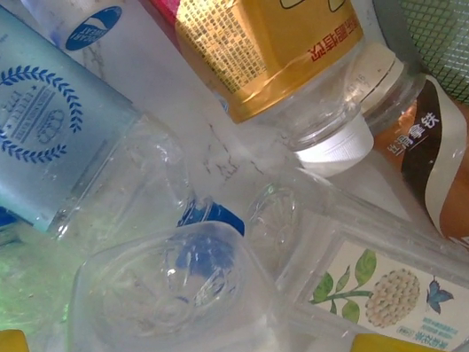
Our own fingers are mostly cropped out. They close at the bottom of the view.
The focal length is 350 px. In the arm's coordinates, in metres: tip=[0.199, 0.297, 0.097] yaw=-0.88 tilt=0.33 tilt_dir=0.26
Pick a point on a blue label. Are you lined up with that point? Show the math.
Blue label: pixel (102, 21)
Where the gripper would land: (176, 299)
Offset right in the image ≈ -0.025 m
Offset up in the image ≈ 0.101 m
Image right, in the arm's axes = (cos(yaw), sin(yaw)) = (cos(-0.88), sin(-0.88)) = (0.637, -0.771)
Image up, in the arm's axes = (-sin(yaw), cos(yaw)) = (0.771, 0.637)
Move = offset right × image right + offset up × image up = -0.025 × (0.637, -0.771) + 0.101 × (0.771, 0.637) = (0.062, 0.084) m
New position = tip + move = (0.199, 0.297) + (0.062, 0.084) = (0.261, 0.381) m
Length of the move = √(0.062² + 0.084²) = 0.104 m
Lined up (within 0.02 m)? 0.104 ≥ 0.02, so no
